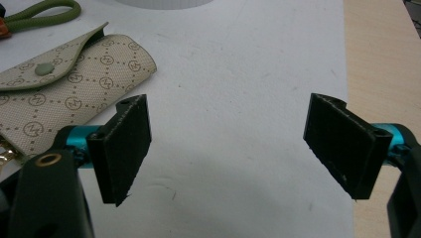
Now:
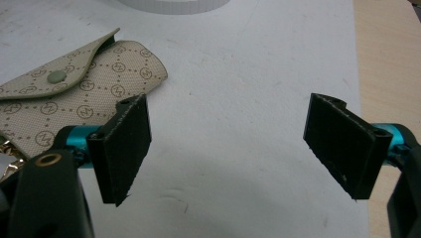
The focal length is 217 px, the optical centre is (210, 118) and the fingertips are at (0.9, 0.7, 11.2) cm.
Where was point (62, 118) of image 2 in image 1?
[51, 109]
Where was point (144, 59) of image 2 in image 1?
[132, 51]
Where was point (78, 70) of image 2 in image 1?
[66, 63]
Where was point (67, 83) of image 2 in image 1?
[54, 75]
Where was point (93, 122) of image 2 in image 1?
[83, 113]
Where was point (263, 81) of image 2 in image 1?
[252, 73]
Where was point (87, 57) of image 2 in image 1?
[75, 49]
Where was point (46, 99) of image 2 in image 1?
[34, 91]
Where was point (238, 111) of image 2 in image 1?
[227, 102]
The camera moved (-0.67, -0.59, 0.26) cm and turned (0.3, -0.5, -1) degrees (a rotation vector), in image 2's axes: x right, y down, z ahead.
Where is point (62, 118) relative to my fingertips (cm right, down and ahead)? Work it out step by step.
In image 1: (51, 109)
Lens distortion: small
With the camera's turn undone = (51, 109) rotated by (-0.3, 0.5, 1) degrees = (54, 107)
Disparity in y = 107 - 118 = -11 px
Pixels from centre = 107 - 118 = -11 px
Depth = (focal length * move down - pixels from centre * move ahead) / disparity = (217 * (-0.59) - (-11) * 0.26) / (-11) = (-128.03 - (-2.86)) / (-11) = -125.17 / (-11) = 11.4 cm
Right of the camera = (x - centre x) * depth / focal length = (62 - 210) * 11.4 / 217 = -7.8 cm
Down from the camera = (y - centre y) * depth / focal length = (118 - 118) * 11.4 / 217 = 0.0 cm
From the fingertips = (right, down, depth) - fingertips = (-7.8, 0.0, 11.4) - (0.9, 0.7, 11.2) = (-8.7, -0.7, 0.2) cm
Between the fingers? no
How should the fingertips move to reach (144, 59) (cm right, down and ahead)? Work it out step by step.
In image 1: (132, 51)
Lens distortion: small
With the camera's turn undone = (132, 51) rotated by (-0.3, 0.5, 1) degrees = (135, 51)
Disparity in x = 135 - 144 = -9 px, too small to triangulate
Estimated depth ~ 15.7 cm
Right of the camera = (x - centre x) * depth / focal length = (144 - 210) * 15.7 / 217 = -4.8 cm
Down from the camera = (y - centre y) * depth / focal length = (59 - 118) * 15.7 / 217 = -4.3 cm
From the fingertips = (right, down, depth) - fingertips = (-4.8, -4.3, 15.7) - (0.9, 0.7, 11.2) = (-5.7, -5.0, 4.5) cm
Between the fingers? no
